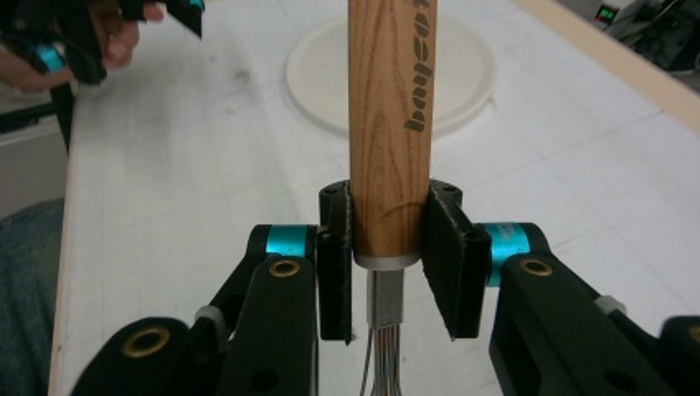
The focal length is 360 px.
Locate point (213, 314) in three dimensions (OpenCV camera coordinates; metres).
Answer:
(-0.025, 0.022, 0.066)

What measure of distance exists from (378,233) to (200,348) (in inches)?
2.03

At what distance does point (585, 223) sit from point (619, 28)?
1.622 m

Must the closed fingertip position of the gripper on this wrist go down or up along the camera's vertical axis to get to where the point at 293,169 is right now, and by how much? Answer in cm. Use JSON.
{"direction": "up", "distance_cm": 3.3}

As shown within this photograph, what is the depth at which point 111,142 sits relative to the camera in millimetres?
332

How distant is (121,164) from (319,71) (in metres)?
0.202

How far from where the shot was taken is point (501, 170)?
28.8cm

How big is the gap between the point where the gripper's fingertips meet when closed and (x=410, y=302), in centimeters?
13.6

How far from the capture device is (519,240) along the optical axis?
79 mm

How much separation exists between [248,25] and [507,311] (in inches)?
18.17

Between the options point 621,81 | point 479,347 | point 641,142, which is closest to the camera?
point 479,347

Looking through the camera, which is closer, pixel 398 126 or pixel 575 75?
pixel 398 126

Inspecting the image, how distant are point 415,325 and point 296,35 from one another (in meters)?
0.349

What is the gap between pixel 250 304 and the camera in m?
0.060

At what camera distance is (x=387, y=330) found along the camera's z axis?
106mm

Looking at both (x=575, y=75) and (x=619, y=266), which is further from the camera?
(x=575, y=75)

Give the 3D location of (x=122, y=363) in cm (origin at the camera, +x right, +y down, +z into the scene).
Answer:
(-3.2, 2.4, 5.1)

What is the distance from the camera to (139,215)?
11.08 inches

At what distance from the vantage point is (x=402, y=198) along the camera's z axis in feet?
0.308

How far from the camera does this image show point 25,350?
0.315m

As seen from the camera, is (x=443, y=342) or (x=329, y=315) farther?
(x=443, y=342)

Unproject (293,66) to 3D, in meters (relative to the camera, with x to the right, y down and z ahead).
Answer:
(-0.057, -0.135, 0.365)

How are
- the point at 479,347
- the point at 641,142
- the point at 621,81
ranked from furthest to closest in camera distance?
the point at 621,81 → the point at 641,142 → the point at 479,347

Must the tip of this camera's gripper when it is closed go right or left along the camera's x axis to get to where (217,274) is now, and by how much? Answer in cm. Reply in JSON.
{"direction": "left", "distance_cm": 10.0}

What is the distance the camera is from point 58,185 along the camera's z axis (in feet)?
3.480

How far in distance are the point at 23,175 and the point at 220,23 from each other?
107.2cm

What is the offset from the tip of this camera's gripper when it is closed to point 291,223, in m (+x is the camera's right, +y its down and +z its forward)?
(-0.052, 0.010, 0.157)
